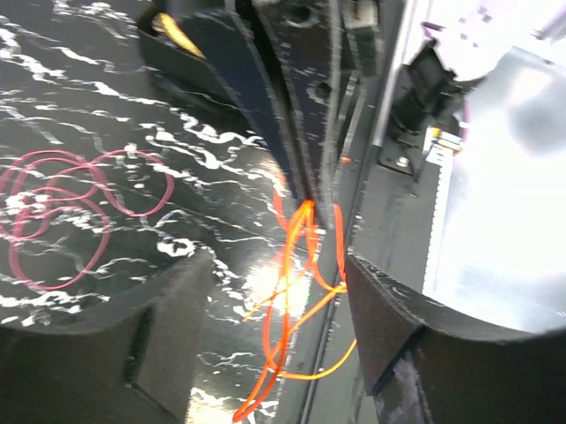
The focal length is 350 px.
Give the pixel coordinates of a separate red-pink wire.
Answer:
(62, 212)

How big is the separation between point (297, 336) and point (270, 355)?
42mm

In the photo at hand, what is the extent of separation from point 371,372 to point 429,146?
0.509 m

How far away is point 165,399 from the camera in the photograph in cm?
9.4

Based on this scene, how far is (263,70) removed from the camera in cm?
12.2

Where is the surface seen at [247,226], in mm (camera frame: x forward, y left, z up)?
(470, 50, -15)

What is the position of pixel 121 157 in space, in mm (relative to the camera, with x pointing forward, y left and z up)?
(464, 220, 78)

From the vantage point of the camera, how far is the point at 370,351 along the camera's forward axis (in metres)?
0.114

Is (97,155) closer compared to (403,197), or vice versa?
(97,155)

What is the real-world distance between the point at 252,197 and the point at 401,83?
326mm

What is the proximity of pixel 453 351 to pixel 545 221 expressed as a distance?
635 mm

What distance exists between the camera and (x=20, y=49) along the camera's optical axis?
1.579 ft

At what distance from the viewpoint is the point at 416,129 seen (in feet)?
1.760

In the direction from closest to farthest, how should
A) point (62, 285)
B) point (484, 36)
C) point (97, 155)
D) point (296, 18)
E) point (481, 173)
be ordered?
point (296, 18) → point (484, 36) → point (62, 285) → point (97, 155) → point (481, 173)

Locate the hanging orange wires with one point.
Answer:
(296, 265)

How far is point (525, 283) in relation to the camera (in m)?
0.521

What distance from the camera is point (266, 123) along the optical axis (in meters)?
0.143

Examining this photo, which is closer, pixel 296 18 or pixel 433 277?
pixel 296 18

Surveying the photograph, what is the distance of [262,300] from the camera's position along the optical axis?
1.466 feet
